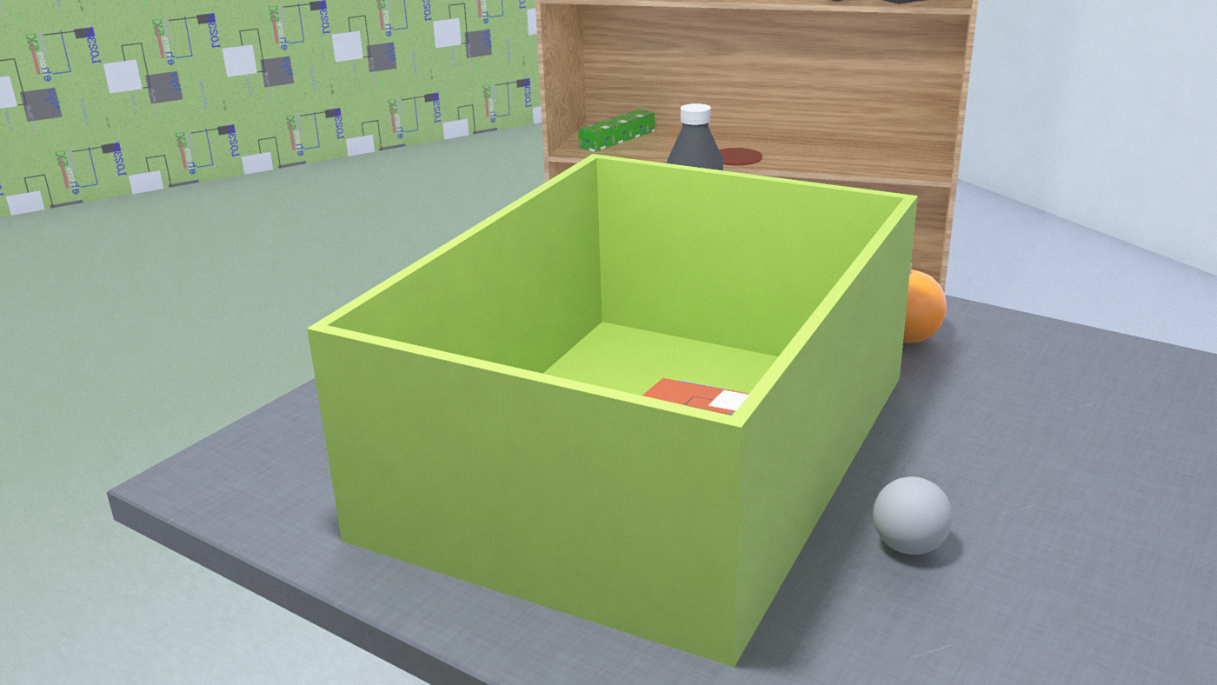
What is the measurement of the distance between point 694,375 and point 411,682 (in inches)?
42.26

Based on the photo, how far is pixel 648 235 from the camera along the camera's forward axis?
1.055m

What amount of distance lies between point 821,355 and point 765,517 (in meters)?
0.118

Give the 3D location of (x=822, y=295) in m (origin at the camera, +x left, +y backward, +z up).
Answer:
(-0.188, -1.000, 0.041)

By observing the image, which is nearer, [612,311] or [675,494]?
[675,494]

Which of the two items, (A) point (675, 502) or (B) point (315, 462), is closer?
(A) point (675, 502)

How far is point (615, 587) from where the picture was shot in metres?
0.711

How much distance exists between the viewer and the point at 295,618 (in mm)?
2015

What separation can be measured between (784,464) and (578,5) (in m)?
1.849

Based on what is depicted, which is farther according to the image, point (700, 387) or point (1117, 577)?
point (700, 387)

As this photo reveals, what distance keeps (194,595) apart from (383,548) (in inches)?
57.05

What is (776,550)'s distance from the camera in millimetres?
734

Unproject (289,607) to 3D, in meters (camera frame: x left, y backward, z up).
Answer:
(0.221, -0.791, -0.184)

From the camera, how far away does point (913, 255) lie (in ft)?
8.004

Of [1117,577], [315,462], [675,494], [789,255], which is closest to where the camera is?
[675,494]

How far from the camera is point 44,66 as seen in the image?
3807 mm

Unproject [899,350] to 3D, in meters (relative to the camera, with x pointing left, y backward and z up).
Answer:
(-0.251, -0.985, -0.007)

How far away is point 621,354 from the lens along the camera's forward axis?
1059 millimetres

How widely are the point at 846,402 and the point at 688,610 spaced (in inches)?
8.88

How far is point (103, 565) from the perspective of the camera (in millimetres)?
2166

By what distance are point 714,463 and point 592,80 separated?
194.2cm

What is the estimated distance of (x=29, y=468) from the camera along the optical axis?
2478 mm

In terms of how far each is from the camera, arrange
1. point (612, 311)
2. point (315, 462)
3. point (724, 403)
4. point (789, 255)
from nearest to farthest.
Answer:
point (724, 403) < point (315, 462) < point (789, 255) < point (612, 311)
